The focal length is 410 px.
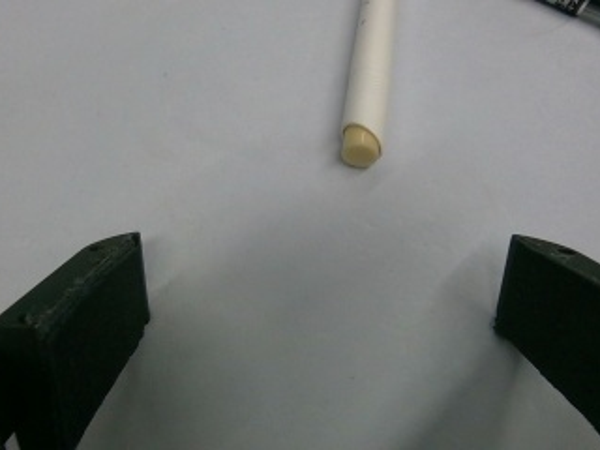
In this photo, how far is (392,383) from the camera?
0.098 meters

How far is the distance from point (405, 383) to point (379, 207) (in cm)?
4.7

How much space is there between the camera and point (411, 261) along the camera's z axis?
111 millimetres

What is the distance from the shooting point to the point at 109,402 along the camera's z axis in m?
0.093

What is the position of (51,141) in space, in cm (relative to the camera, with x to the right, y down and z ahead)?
(-7.7, -2.6, 12.3)

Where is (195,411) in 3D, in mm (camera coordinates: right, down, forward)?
(-24, 43, 93)

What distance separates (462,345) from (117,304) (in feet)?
0.266

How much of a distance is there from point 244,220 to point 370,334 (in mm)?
46

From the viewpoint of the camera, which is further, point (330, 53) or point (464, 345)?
point (330, 53)

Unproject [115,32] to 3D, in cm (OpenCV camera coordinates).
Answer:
(-6.7, -6.9, 14.4)

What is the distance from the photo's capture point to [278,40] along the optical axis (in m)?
0.145

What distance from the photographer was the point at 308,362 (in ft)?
0.324

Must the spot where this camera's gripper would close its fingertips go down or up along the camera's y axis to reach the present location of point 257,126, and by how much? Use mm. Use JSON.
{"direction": "up", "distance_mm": 39}

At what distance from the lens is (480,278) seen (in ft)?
0.361

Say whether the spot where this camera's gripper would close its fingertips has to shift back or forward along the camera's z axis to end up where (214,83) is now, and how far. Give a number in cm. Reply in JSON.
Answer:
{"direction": "forward", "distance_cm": 2.2}

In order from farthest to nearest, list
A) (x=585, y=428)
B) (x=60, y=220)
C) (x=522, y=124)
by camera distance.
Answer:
(x=522, y=124), (x=60, y=220), (x=585, y=428)

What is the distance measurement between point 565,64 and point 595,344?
4.60 inches

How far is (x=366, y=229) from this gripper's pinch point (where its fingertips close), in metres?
0.014

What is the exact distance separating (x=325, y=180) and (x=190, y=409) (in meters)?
0.071

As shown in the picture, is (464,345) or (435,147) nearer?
(464,345)

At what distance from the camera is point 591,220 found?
0.119m

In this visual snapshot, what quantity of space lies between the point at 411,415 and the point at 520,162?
82 mm

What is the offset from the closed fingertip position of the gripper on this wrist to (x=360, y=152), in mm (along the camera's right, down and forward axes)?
(12, -28, 4)

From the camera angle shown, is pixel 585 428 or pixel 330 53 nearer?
pixel 585 428

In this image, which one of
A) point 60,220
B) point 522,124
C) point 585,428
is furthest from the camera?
point 522,124

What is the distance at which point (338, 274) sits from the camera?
109 millimetres

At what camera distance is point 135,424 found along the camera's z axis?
92mm
